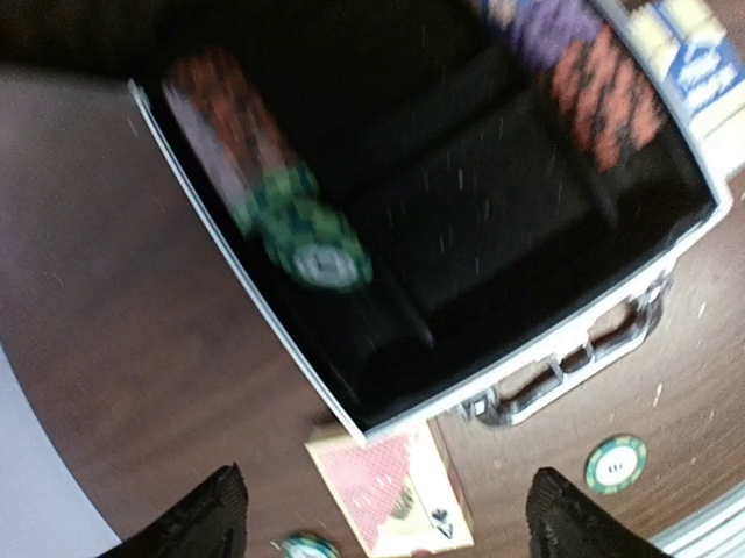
| the red card box at 390,501 vertical offset from gripper line, gripper frame | Down by 3.7 inches. |
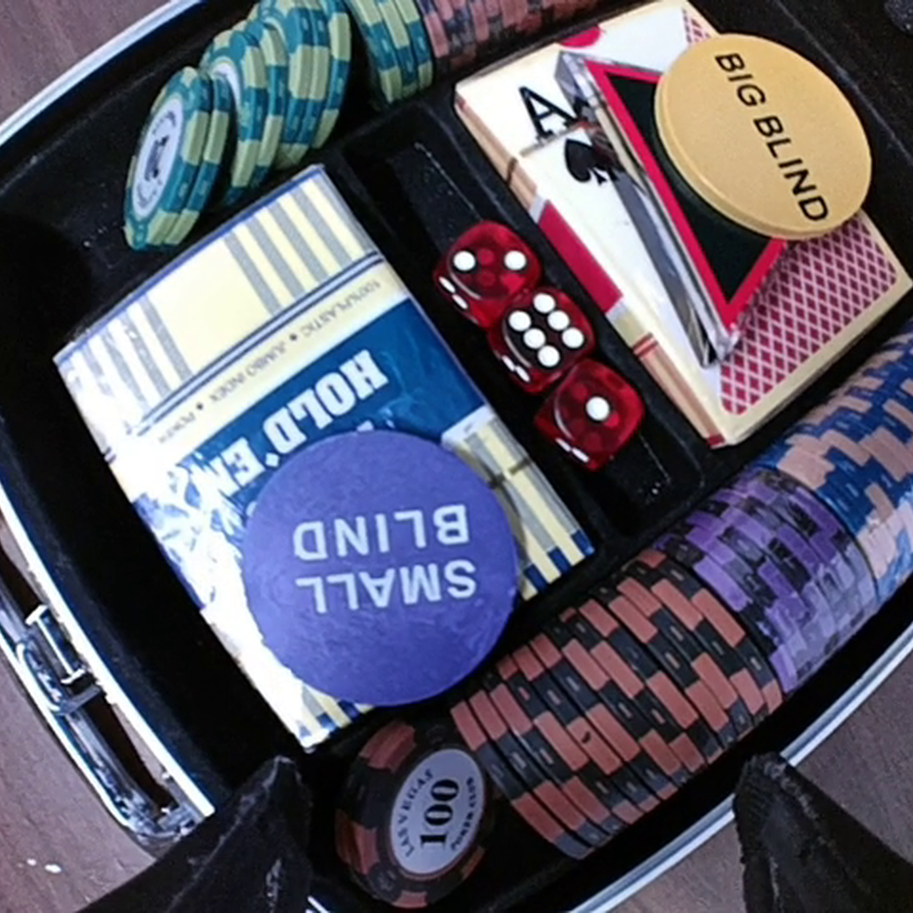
| the chips vertical offset from gripper line, gripper frame | Up by 1.1 inches. |
